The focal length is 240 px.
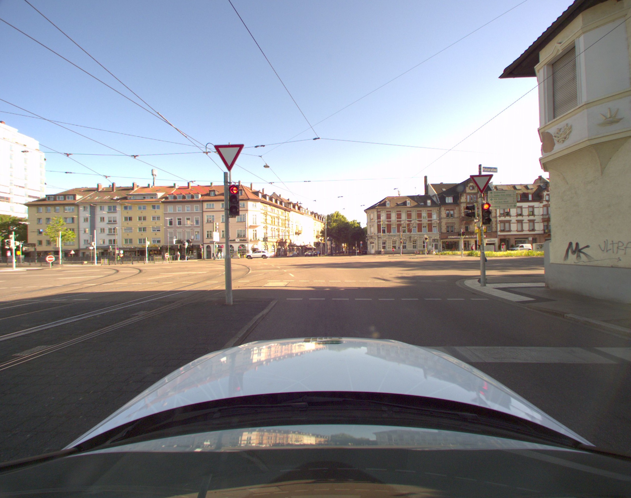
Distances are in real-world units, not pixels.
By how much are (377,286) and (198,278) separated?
941 centimetres

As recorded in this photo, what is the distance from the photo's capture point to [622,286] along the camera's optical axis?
18.8 ft

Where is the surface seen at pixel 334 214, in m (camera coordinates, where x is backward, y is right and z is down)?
(-68.61, 4.18, -9.65)

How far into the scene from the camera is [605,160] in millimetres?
6028

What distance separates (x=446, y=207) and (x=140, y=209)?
75199 millimetres

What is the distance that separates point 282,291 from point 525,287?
8.28m

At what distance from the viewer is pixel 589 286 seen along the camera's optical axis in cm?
641

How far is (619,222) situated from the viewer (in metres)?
5.80

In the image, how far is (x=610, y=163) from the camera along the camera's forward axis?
5.92 meters

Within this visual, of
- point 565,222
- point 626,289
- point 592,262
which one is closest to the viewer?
point 626,289

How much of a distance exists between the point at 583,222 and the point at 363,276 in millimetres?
7987

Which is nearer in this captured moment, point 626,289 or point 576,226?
point 626,289

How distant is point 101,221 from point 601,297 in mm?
81394

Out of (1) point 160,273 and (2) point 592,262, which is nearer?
(2) point 592,262

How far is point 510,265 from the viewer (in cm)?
1754

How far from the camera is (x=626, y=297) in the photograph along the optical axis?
5618 millimetres

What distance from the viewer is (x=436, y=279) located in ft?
36.8

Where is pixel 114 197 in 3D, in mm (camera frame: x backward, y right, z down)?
(-59343, -51758, -12348)

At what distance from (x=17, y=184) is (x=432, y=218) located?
417 ft

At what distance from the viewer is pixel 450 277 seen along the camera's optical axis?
1178cm

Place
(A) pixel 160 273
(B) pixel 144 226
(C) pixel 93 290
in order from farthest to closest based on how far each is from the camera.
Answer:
1. (B) pixel 144 226
2. (A) pixel 160 273
3. (C) pixel 93 290

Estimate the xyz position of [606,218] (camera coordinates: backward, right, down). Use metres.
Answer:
(-6.06, 7.37, -0.74)

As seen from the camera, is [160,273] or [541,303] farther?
[160,273]
